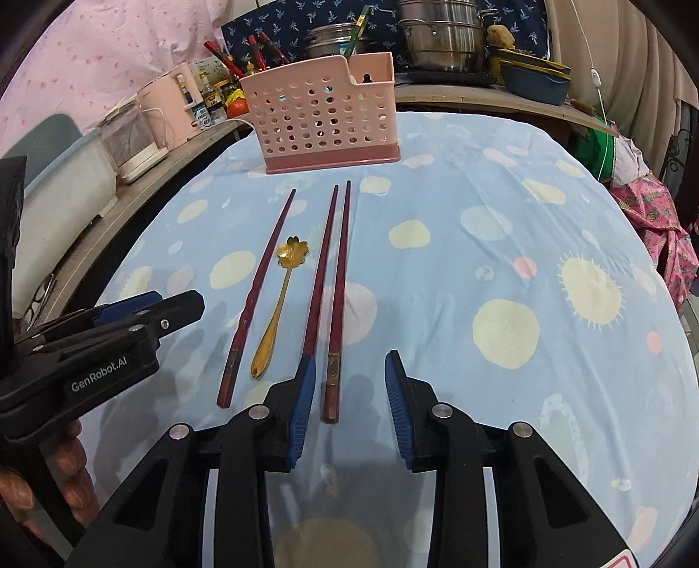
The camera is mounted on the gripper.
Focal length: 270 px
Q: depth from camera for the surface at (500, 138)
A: 32.4 centimetres
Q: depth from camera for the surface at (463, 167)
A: 26.7 centimetres
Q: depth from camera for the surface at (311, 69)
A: 22.1 centimetres
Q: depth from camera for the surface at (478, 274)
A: 17.4 centimetres
